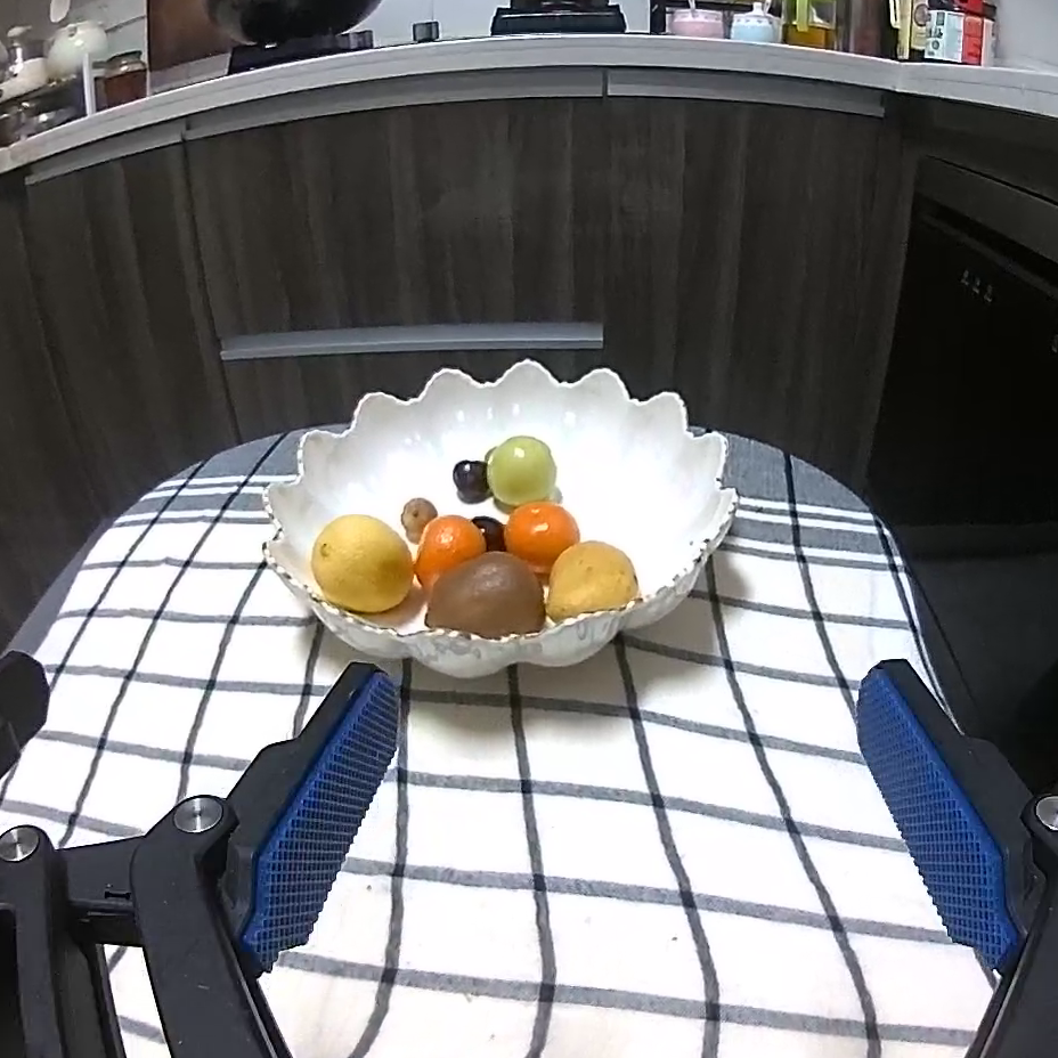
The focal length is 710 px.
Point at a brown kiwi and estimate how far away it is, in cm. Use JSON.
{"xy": [491, 596], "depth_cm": 34.3}
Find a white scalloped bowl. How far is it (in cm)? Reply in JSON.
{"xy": [644, 488], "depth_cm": 47.7}
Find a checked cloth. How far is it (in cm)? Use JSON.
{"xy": [631, 920], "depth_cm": 24.8}
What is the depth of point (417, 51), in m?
0.711
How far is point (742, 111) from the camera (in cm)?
78.2
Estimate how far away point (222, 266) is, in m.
0.863
